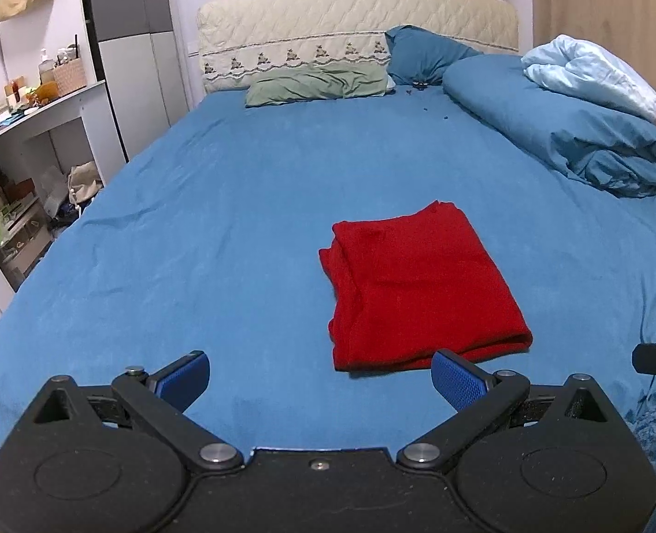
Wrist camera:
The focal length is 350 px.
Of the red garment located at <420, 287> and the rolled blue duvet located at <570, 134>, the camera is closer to the red garment.
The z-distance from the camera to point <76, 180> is 97.2 cm.
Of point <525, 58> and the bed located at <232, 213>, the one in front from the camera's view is the bed located at <232, 213>.
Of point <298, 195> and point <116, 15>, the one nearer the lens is point <298, 195>.
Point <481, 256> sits 41.6 cm from the camera.
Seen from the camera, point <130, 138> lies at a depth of 123.5 cm.
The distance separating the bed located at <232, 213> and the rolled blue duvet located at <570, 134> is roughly 76.0 cm.
